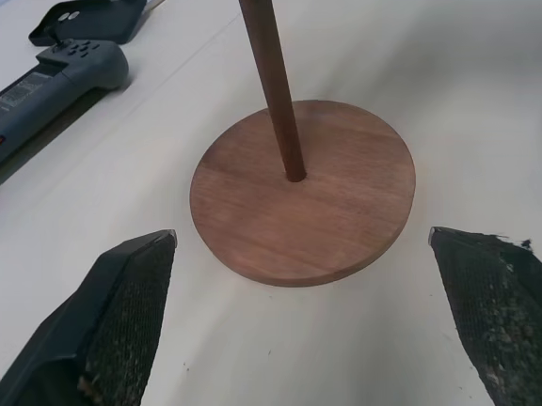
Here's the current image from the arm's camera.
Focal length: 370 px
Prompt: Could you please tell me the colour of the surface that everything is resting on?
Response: White or off-white

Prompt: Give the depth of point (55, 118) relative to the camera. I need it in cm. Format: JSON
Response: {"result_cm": 33.8}

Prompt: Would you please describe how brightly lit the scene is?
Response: Fairly bright, with soft shadows

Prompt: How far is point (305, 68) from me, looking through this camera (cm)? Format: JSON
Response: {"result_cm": 30.8}

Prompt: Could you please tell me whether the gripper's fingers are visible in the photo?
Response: Yes, two dark gripper fingers are visible at the lower edges.

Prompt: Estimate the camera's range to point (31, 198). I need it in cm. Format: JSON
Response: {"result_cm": 28.4}

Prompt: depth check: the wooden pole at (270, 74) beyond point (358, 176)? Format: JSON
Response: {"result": false}

